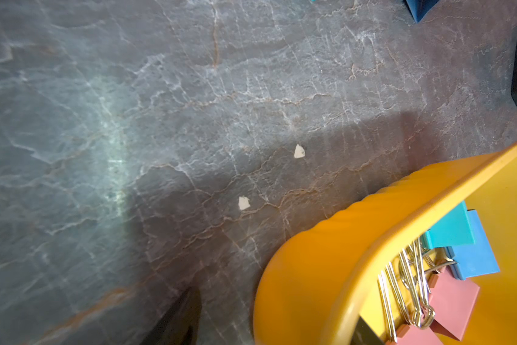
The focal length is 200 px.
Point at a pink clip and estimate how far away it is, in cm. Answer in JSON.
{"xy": [453, 296], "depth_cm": 16.6}
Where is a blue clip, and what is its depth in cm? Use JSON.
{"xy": [475, 259], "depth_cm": 16.4}
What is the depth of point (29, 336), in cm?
7.3
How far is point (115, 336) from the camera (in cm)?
8.4
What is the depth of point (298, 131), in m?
0.131
